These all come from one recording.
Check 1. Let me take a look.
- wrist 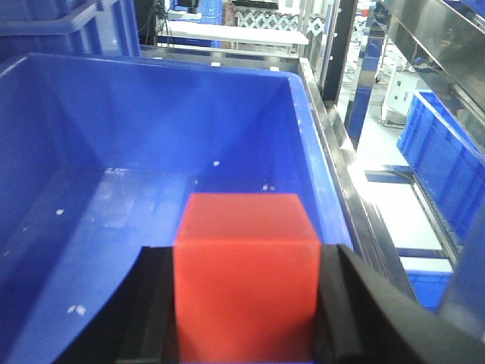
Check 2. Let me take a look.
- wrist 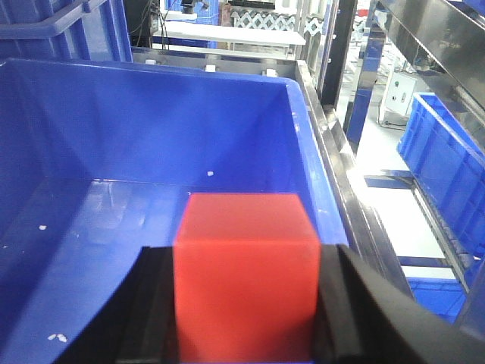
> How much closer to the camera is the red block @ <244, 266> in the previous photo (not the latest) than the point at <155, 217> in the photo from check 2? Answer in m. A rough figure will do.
0.40
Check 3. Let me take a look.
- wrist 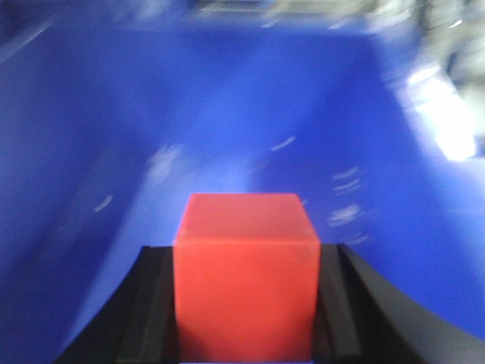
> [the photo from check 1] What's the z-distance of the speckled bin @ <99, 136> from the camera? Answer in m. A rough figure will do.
0.53
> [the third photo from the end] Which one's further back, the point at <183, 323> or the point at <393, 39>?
point at <393, 39>
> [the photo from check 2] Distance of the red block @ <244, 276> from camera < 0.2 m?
yes
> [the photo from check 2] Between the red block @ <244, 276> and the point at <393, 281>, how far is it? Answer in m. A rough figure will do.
0.38
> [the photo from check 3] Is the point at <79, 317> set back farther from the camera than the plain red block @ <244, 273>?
yes
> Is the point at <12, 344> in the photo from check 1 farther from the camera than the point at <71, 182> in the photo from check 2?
no
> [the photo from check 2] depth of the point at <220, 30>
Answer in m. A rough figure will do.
2.30
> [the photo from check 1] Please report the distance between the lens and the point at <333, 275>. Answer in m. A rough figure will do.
0.10
